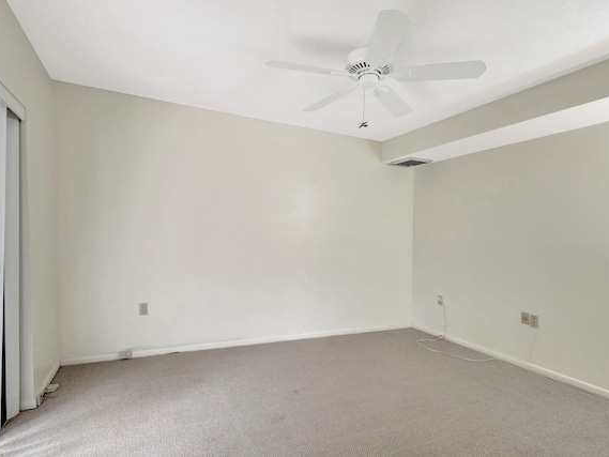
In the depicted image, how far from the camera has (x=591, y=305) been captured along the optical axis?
2.42 metres

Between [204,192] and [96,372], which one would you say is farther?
[204,192]

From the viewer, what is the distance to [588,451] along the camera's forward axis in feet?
5.62

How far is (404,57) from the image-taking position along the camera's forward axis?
2004 millimetres

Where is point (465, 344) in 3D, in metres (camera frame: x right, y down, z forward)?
(1.68, 1.21, 3.32)

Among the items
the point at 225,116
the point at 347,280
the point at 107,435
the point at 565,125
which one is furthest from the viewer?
the point at 347,280

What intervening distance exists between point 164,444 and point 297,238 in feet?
7.05

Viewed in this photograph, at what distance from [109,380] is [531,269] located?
3576 millimetres

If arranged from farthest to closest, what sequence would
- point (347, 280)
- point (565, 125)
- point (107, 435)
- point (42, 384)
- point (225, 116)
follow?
point (347, 280) > point (225, 116) > point (565, 125) > point (42, 384) > point (107, 435)

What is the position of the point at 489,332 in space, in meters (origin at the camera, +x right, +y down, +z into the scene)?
(1.81, 1.02, 3.11)

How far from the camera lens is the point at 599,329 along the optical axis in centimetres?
237

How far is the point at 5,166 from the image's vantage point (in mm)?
1722

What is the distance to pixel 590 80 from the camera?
2023mm

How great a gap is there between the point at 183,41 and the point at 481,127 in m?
2.39

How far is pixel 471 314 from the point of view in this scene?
3.29 m

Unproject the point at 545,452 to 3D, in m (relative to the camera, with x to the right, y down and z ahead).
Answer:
(1.28, 1.19, 1.69)

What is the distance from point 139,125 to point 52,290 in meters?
1.50

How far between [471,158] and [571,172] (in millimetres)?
916

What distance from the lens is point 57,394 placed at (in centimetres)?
206

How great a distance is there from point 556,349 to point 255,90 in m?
3.23

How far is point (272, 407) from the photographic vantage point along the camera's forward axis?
2018mm

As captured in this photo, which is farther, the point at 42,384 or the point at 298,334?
the point at 298,334

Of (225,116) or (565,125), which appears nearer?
(565,125)
